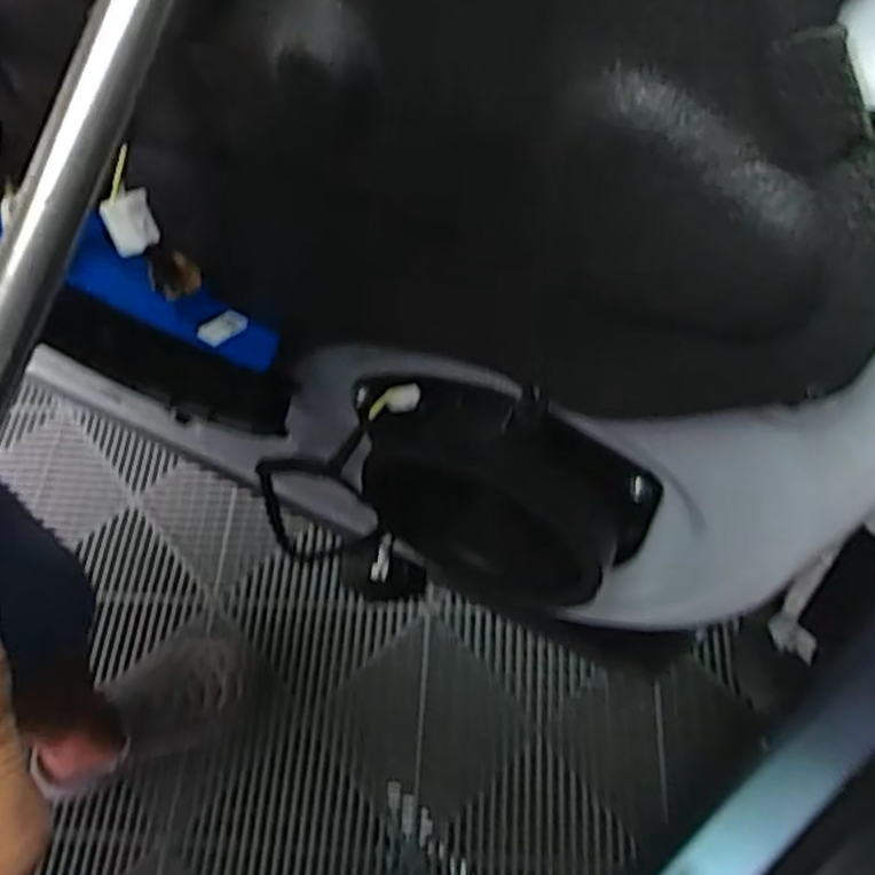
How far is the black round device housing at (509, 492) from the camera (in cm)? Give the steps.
Edges: (357, 387), (626, 560)
Real size ~ 17.4 cm
Size in pixels = sqrt((626 - 357)**2 + (560 - 387)**2) = 320 px
Focal length ~ 820 px
Distance from the camera = focal length * real size / size in pixels = 820 * 17.4 / 320 = 44.6 cm
